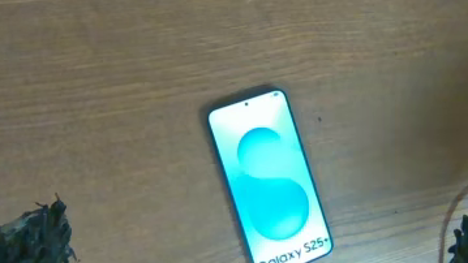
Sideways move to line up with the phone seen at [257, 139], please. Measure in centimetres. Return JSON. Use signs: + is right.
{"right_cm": -1.2}
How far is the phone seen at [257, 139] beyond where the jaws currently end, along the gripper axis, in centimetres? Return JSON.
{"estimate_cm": 24.6}
